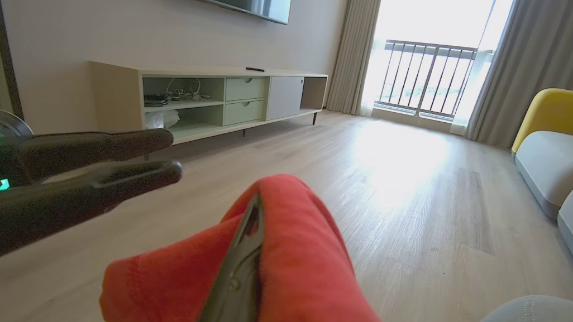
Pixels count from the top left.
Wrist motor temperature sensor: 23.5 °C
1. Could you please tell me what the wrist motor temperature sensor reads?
23.5 °C
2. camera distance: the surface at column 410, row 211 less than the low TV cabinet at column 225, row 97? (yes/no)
yes
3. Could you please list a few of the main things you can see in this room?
Red cloth, low cabinet, curtains, railing, sofa, gripper
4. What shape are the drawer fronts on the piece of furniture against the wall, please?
Rectangular
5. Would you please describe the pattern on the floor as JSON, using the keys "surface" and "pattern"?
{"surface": "floor", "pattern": "wood-grain planks"}
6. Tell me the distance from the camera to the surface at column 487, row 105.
2.8 meters
